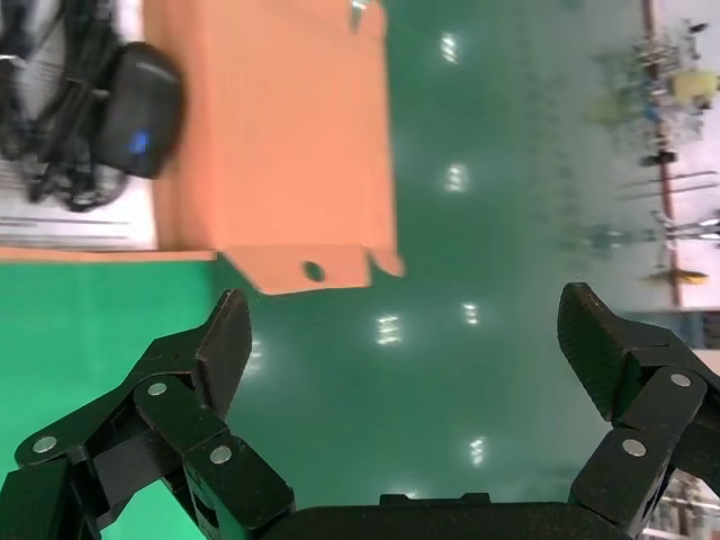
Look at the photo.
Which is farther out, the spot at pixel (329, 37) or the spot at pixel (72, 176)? spot at pixel (329, 37)
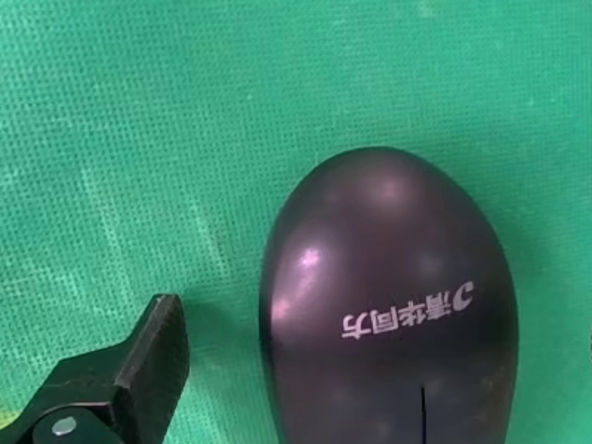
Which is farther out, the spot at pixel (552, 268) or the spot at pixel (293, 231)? spot at pixel (552, 268)
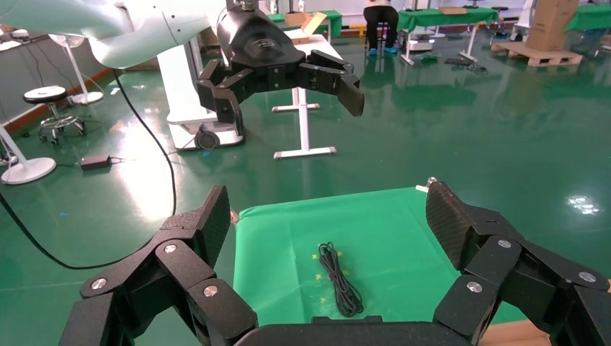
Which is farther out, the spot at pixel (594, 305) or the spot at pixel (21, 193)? spot at pixel (21, 193)
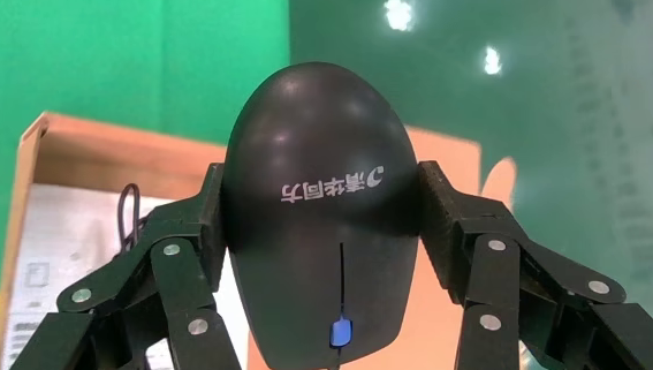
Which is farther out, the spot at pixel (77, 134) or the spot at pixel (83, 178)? spot at pixel (83, 178)
